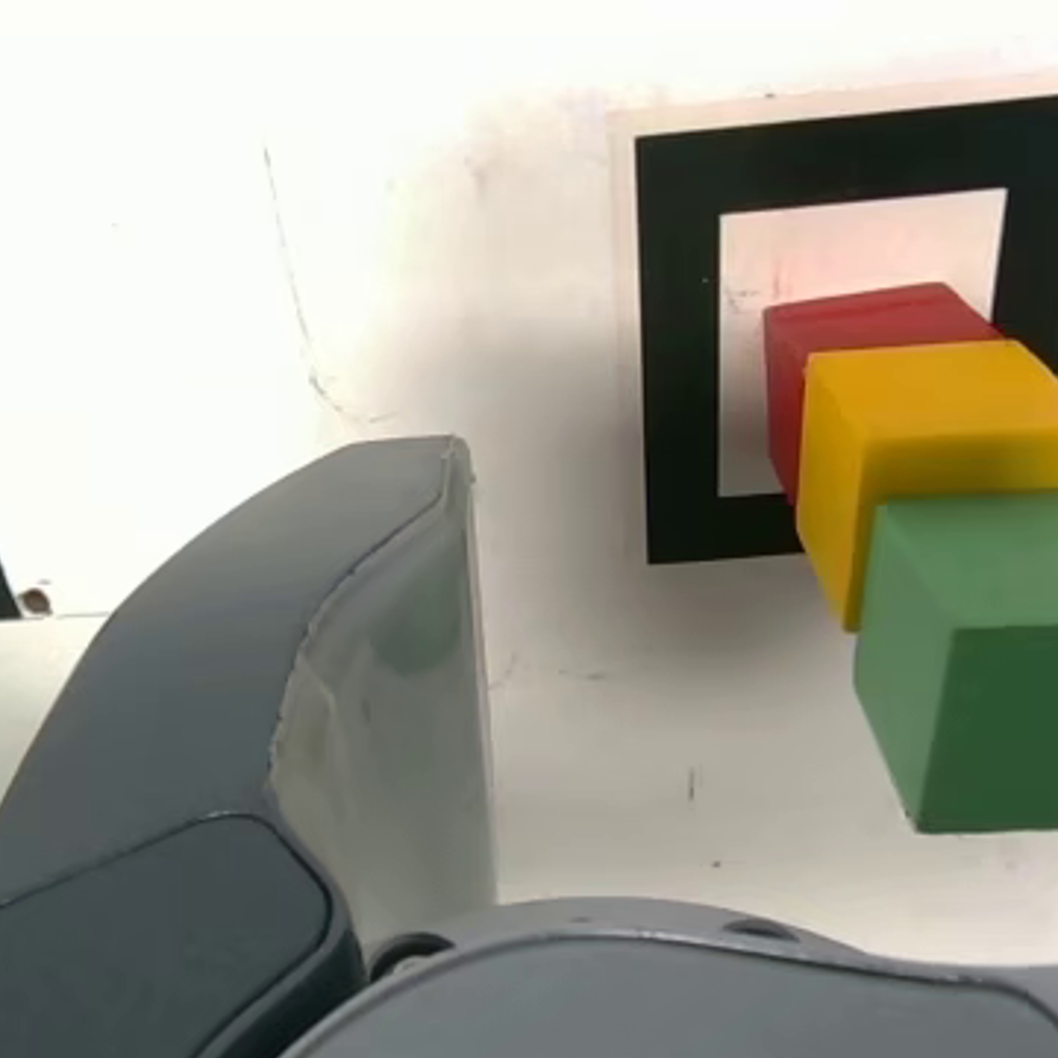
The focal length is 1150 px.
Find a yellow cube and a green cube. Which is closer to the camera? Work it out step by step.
Yellow cube: at (965, 418), depth ≈ 19.2 cm
Green cube: at (1041, 653), depth ≈ 16.2 cm
Depths: 16.2 < 19.2
Answer: green cube
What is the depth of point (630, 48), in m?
0.235
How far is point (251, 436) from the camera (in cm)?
28.2
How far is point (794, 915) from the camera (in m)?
0.359
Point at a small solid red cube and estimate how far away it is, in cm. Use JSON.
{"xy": [924, 315], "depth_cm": 24.2}
